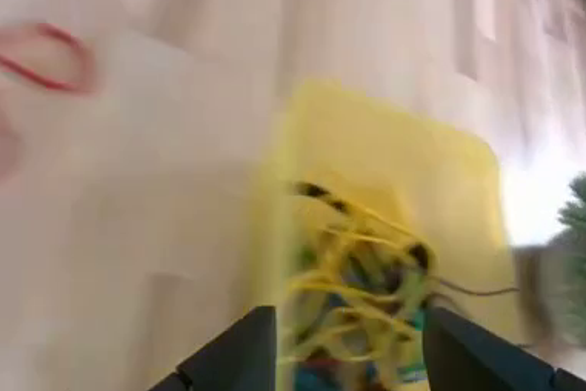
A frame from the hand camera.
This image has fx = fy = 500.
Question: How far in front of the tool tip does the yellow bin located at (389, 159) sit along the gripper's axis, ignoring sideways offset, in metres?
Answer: 0.177 m

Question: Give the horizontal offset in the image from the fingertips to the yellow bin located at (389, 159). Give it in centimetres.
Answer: 3.0 cm to the right

